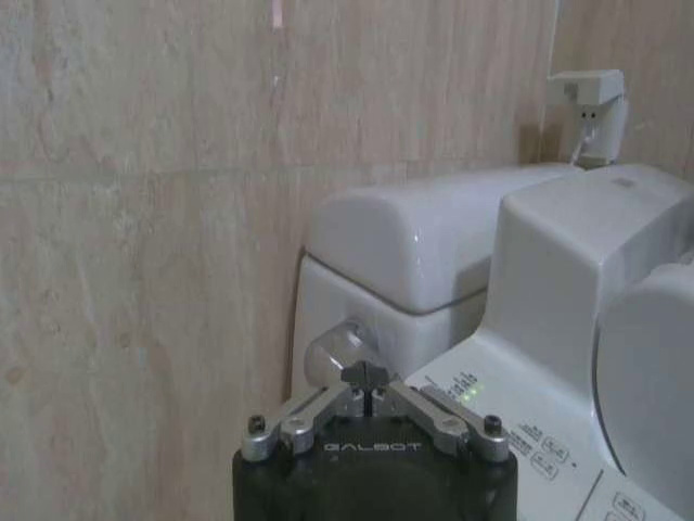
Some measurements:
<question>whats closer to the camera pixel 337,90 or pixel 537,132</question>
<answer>pixel 337,90</answer>
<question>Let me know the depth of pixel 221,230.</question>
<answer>roughly 0.322 metres</answer>
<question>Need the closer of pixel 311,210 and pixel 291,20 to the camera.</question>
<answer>pixel 291,20</answer>
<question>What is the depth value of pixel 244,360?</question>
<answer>roughly 0.358 metres</answer>
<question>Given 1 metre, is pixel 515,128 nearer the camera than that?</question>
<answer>yes</answer>
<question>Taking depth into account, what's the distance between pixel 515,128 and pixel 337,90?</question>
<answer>roughly 0.476 metres</answer>
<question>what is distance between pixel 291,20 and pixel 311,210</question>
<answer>roughly 0.143 metres</answer>
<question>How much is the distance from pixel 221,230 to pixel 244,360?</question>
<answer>roughly 0.103 metres</answer>
